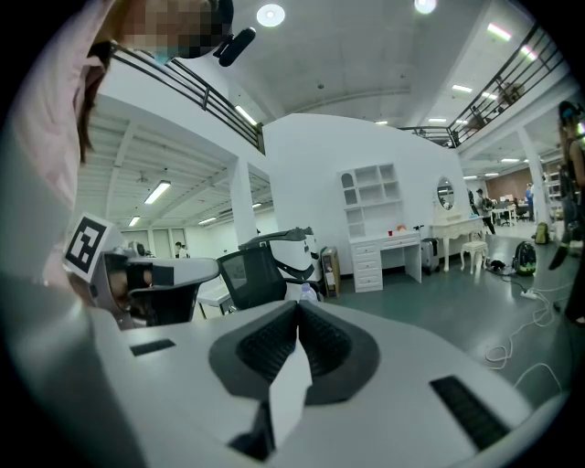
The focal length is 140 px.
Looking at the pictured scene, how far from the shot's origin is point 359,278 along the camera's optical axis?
70.16 inches

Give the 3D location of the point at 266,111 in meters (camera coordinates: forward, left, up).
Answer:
(3.356, 0.982, 3.684)

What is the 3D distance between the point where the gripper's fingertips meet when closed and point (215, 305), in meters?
1.59

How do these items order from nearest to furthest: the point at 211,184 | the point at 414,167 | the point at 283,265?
1. the point at 283,265
2. the point at 414,167
3. the point at 211,184

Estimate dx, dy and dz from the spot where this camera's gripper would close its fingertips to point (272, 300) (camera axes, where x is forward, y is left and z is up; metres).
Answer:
(0.932, 0.201, -0.499)

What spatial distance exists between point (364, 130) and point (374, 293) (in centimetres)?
279.7

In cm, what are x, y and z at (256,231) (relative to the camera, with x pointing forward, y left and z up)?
(198.6, 62.4, 0.9)

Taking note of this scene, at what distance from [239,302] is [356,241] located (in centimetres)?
160.2

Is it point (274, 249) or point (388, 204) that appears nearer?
point (274, 249)

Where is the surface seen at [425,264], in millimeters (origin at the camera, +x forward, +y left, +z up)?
(1678, -1996, -509)

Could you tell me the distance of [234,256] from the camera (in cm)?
98.3

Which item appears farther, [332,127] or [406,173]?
[332,127]

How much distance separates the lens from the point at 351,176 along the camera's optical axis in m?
2.08

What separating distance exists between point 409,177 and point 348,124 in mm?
1487

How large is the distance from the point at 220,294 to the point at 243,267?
739 mm

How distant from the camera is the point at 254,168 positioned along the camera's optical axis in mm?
2276

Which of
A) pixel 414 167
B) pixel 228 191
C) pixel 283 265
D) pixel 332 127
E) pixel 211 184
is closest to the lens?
pixel 283 265

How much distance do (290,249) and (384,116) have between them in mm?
7532

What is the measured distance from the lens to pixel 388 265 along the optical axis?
7.107 ft

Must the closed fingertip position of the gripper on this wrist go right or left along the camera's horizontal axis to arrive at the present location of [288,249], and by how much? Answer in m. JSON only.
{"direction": "left", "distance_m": 0.084}

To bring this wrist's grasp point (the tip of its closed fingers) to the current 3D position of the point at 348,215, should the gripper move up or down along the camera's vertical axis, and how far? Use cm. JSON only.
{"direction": "up", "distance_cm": 33.2}

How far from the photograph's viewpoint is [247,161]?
79.83 inches

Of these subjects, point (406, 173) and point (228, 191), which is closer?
point (406, 173)

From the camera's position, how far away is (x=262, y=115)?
12.282ft

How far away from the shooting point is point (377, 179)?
6.478 feet

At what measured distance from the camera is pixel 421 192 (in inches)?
73.61

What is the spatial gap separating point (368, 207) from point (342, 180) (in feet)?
2.02
